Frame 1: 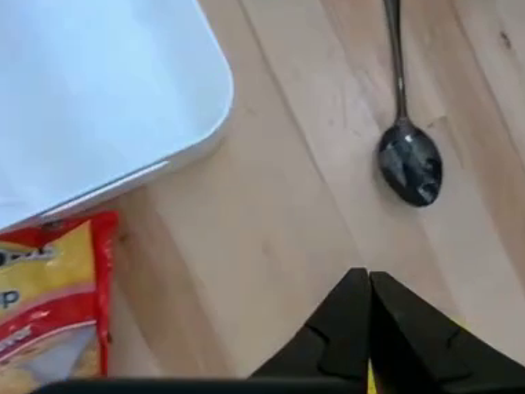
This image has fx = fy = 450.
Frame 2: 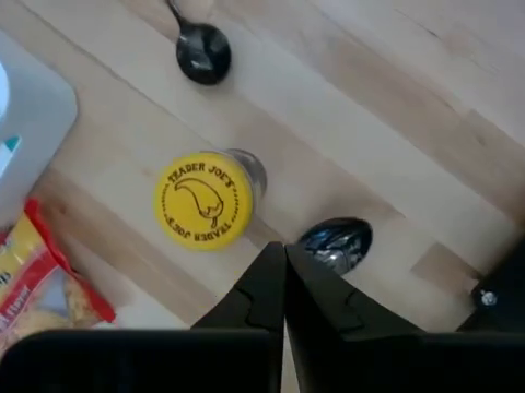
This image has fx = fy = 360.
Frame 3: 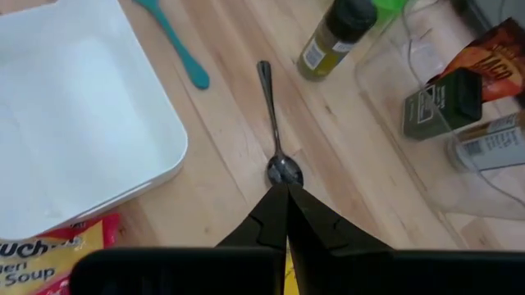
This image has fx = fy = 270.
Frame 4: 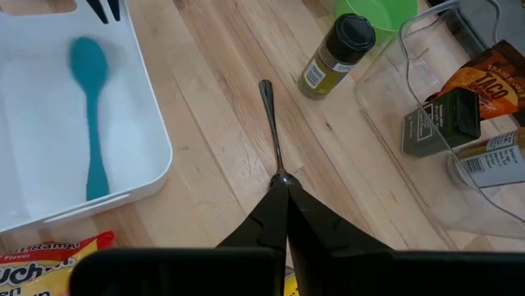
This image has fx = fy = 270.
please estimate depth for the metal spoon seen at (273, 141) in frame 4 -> 31.9 centimeters
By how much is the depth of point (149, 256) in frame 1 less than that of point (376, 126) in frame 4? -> 8.9 centimeters
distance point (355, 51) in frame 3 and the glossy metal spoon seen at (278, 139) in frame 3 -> 17.6 centimeters
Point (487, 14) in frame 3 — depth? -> 41.2 centimeters
